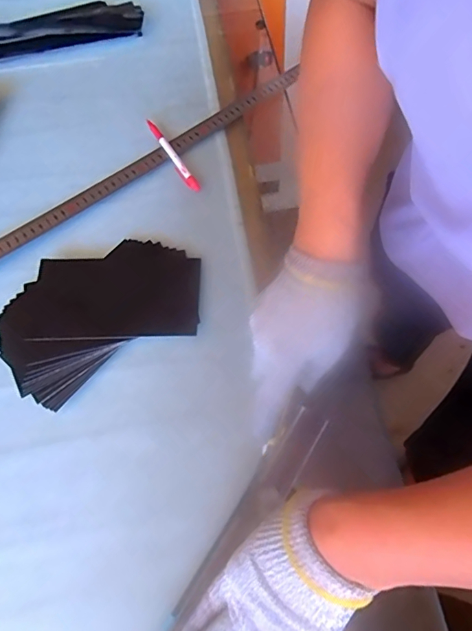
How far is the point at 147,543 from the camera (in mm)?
425

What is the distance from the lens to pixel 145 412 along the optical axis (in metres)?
0.466

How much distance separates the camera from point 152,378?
47.8 centimetres

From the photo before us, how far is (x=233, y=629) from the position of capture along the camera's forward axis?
34.2 cm

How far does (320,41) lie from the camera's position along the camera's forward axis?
0.344 meters

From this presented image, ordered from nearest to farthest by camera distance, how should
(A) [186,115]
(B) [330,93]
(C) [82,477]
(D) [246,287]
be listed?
(B) [330,93] < (C) [82,477] < (D) [246,287] < (A) [186,115]

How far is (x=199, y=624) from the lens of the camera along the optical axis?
0.370 meters

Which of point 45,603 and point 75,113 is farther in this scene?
point 75,113

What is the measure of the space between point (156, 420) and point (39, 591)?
0.537ft

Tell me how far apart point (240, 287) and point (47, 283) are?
0.698 ft

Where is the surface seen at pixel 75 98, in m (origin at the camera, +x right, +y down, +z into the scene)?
(-0.233, -0.317, 0.666)

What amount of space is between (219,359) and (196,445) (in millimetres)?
84

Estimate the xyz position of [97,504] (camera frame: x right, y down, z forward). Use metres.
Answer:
(-0.125, 0.169, 0.441)

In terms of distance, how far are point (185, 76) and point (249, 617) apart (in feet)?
2.278

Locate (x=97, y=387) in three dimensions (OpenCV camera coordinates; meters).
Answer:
(-0.137, 0.070, 0.478)

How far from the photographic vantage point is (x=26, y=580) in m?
0.424

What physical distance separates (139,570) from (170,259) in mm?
299

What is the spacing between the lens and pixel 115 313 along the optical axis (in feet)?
1.654

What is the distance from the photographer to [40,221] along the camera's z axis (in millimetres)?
559

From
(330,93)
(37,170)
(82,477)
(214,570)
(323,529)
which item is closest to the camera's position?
(323,529)

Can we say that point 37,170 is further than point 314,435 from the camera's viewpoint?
Yes

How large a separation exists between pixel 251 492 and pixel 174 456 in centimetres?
7.8

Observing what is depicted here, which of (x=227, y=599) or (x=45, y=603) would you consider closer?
(x=227, y=599)
